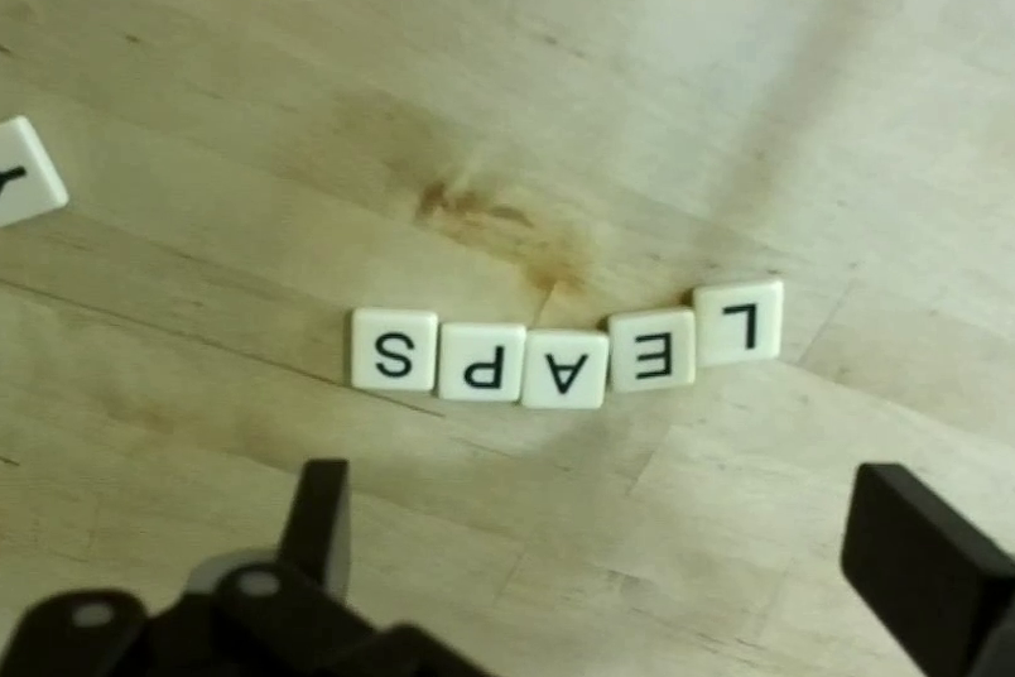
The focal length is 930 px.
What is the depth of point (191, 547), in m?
0.239
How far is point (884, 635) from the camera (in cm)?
25.5
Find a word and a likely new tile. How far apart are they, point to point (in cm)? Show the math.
Word: at (489, 361), depth ≈ 20.7 cm
Likely new tile: at (0, 166), depth ≈ 18.3 cm
Difference across the image ≈ 10.5 cm
Depth difference = 20.7 - 18.3 = 2.4 cm
Distance = sqrt(difference across the image^2 + depth difference^2) = sqrt(10.5^2 + 2.4^2) = 10.8 cm
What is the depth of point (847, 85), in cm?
18.0
